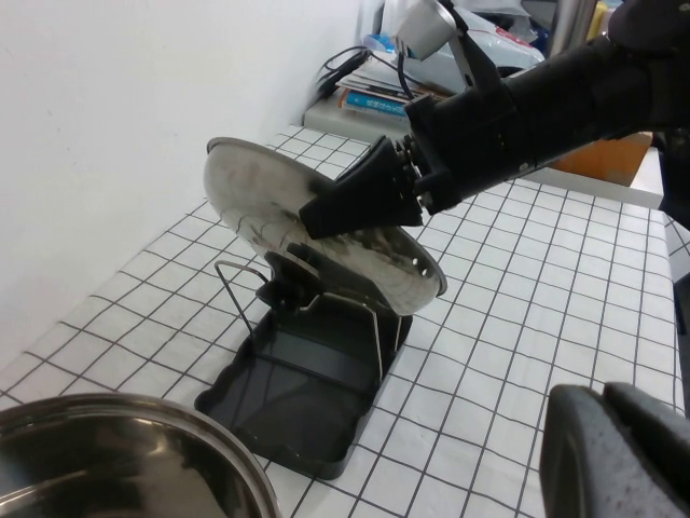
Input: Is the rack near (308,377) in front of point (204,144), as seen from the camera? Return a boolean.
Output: True
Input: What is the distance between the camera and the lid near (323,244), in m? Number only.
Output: 0.416
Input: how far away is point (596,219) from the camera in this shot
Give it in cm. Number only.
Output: 90.8
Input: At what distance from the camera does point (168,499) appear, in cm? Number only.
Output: 41.1
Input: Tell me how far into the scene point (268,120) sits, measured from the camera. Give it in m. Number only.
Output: 0.979
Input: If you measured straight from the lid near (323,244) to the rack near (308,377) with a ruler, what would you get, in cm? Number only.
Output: 22.7
